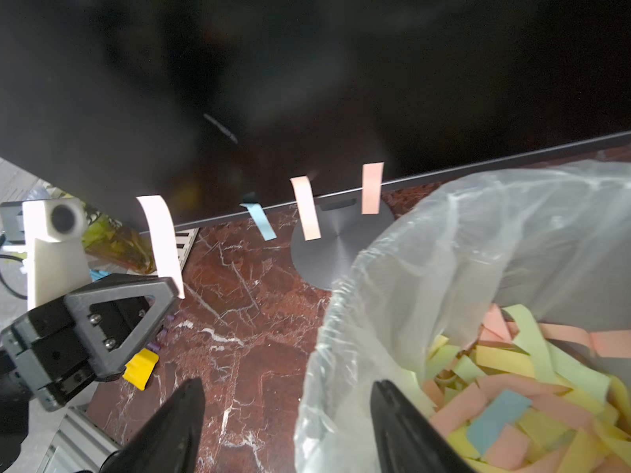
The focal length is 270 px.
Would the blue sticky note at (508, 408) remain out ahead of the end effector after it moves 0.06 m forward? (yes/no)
yes
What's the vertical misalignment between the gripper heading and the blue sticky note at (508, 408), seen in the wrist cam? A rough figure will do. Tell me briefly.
0.16 m down relative to the gripper axis.
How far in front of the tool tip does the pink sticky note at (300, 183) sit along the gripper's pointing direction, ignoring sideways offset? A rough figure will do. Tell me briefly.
The pink sticky note at (300, 183) is 0.24 m ahead.
